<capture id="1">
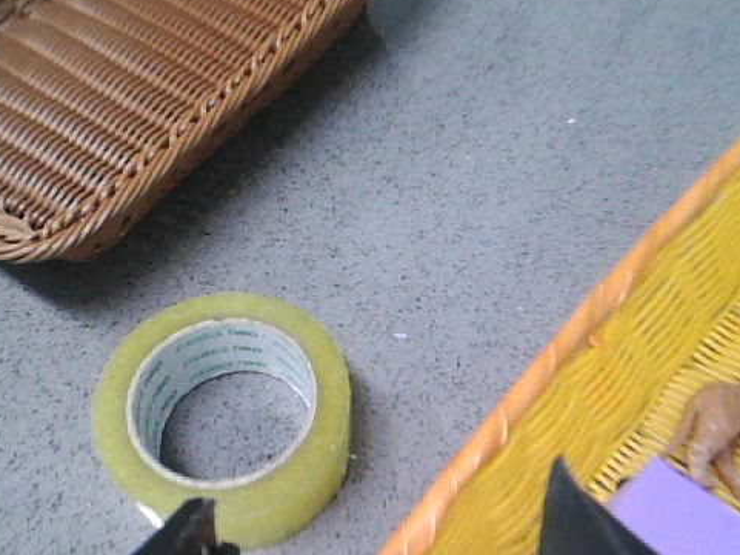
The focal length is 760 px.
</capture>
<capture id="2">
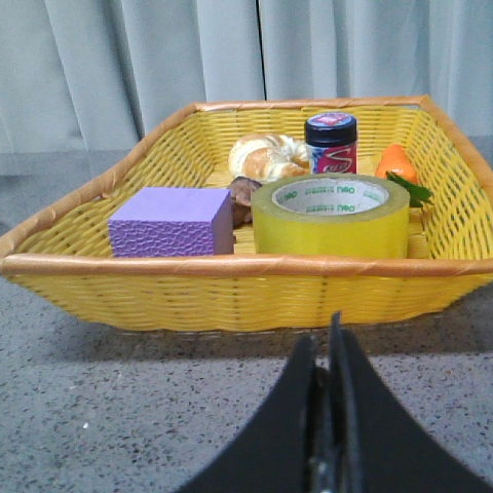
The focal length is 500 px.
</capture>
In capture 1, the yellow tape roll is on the left.
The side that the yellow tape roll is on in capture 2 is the right.
